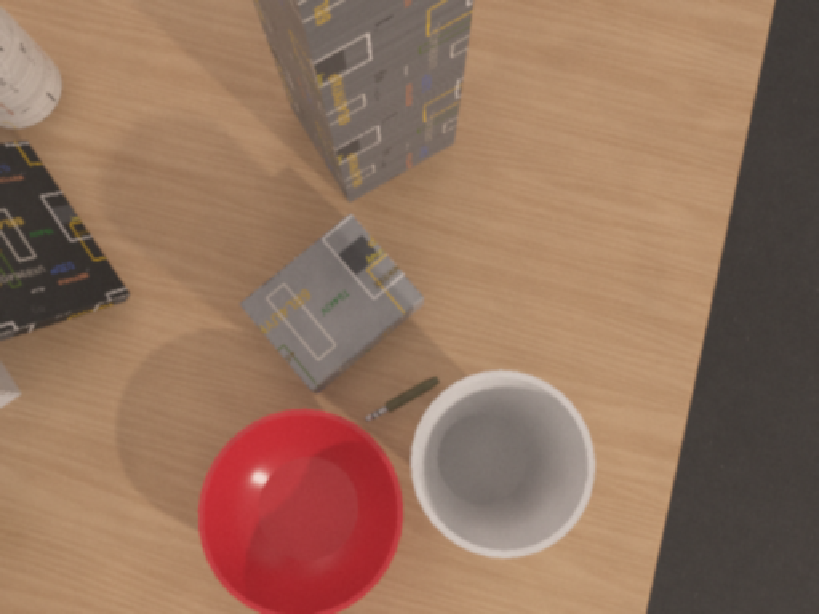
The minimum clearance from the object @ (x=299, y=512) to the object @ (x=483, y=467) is 16 mm.
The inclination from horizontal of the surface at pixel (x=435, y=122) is 90 degrees.
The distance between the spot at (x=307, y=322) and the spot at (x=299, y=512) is 106 mm.
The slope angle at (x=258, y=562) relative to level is 45 degrees.
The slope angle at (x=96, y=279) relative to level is 46 degrees.
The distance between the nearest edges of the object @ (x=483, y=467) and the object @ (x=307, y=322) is 58 mm.
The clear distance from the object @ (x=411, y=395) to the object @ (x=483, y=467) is 20 mm.
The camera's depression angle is 80 degrees.
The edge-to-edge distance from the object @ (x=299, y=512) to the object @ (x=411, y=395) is 18 mm.
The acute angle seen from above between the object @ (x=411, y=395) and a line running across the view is 29 degrees.
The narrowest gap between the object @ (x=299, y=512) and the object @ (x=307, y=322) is 12 mm.
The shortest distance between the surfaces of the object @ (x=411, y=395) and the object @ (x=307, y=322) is 28 mm.
